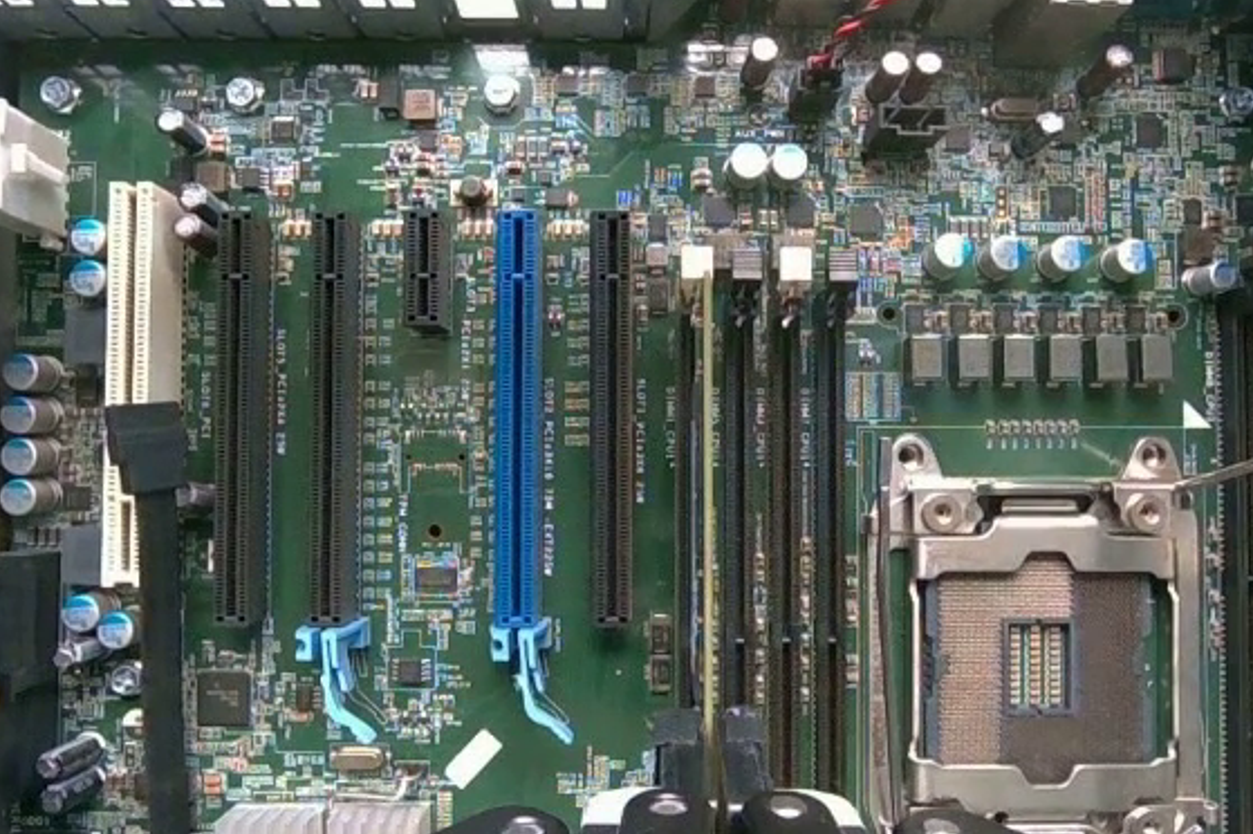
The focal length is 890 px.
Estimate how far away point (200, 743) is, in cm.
19.6
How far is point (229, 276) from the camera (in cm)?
19.2
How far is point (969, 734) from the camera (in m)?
0.196
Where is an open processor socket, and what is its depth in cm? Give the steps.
Location: (1047, 655)
Edge pixels: (906, 666), (1199, 652)
Size in the image = √((1199 - 906)² + (666 - 652)²) = 293 px
Actual size ≈ 6.8 cm
Depth = focal length × actual size / size in the image = 890 × 6.8 / 293 = 20.7 cm
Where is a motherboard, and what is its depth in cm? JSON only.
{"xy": [456, 162], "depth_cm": 20.2}
